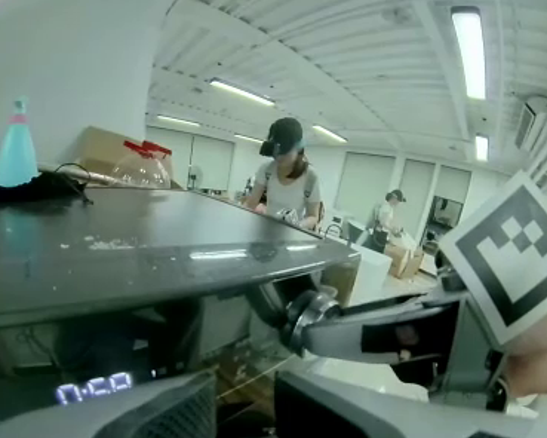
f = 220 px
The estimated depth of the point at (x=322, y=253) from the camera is 23.0 cm.
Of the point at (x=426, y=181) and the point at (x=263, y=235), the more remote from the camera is the point at (x=426, y=181).
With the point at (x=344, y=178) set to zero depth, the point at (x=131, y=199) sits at -558.8 cm.
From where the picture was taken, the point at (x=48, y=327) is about 5.8 cm away.
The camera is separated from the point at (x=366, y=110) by 391.8 cm.
